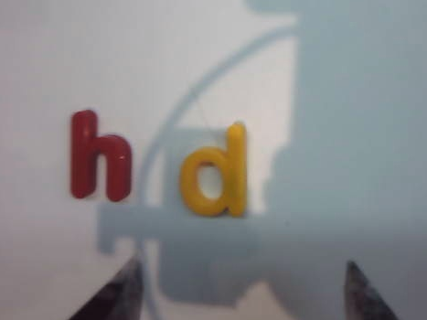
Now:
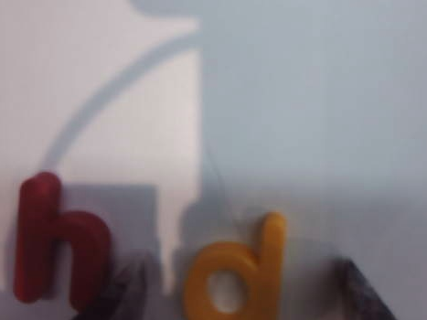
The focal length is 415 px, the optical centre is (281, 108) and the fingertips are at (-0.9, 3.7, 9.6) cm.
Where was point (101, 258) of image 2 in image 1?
[126, 164]
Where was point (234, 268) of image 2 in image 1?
[210, 159]
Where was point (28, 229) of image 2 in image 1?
[77, 146]
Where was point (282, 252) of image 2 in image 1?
[243, 149]
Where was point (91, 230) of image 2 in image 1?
[117, 143]
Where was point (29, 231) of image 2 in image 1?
[78, 147]
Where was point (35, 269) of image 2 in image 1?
[83, 171]
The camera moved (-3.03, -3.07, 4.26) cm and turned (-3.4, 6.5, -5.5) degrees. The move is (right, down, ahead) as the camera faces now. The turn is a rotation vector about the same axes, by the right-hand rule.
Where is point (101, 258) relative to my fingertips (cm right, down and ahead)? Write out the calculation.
Same point in image 1: (126, 164)
Lens distortion: small
Corrected for the turn = (126, 164) rotated by (3.4, -6.5, 5.5) degrees = (67, 123)
Disparity in y = 123 - 258 = -135 px
Pixels from centre = 123 - 108 = 15 px
Depth = (focal length * move down - pixels from centre * move ahead) / disparity = (415 * (-3.07) - 15 * 4.26) / (-135) = (-1274.05 - 63.9) / (-135) = -1337.95 / (-135) = 9.9 cm
Right of the camera = (x - centre x) * depth / focal length = (101 - 281) * 9.9 / 415 = -4.3 cm
Down from the camera = (y - centre y) * depth / focal length = (258 - 108) * 9.9 / 415 = 3.6 cm
From the fingertips = (right, down, depth) - fingertips = (-4.3, 3.6, 9.9) - (-0.9, 3.7, 9.6) = (-3.4, -0.1, 0.3) cm
Between the fingers? maybe
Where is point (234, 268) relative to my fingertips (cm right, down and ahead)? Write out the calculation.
Same point in image 1: (210, 159)
Lens distortion: small
Corrected for the turn = (210, 159) rotated by (3.4, -6.5, 5.5) degrees = (157, 126)
Disparity in y = 126 - 268 = -142 px
Pixels from centre = 126 - 108 = 18 px
Depth = (focal length * move down - pixels from centre * move ahead) / disparity = (415 * (-3.07) - 18 * 4.26) / (-142) = (-1274.05 - 76.68) / (-142) = -1350.73 / (-142) = 9.5 cm
Right of the camera = (x - centre x) * depth / focal length = (234 - 281) * 9.5 / 415 = -1.1 cm
Down from the camera = (y - centre y) * depth / focal length = (268 - 108) * 9.5 / 415 = 3.7 cm
From the fingertips = (right, down, depth) - fingertips = (-1.1, 3.7, 9.5) - (-0.9, 3.7, 9.6) = (-0.2, 0.0, -0.1) cm
Between the fingers? yes
